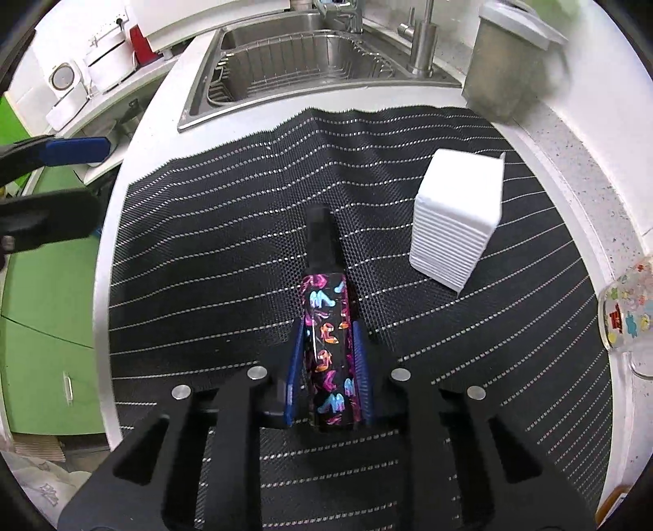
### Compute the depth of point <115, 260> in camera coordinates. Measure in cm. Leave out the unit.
16.9

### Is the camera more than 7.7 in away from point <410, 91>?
Yes

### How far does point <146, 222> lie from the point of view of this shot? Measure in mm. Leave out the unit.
181

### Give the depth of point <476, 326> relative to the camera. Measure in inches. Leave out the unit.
5.4

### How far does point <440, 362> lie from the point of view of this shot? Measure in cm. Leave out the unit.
13.1

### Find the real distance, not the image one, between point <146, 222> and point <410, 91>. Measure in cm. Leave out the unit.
32.7

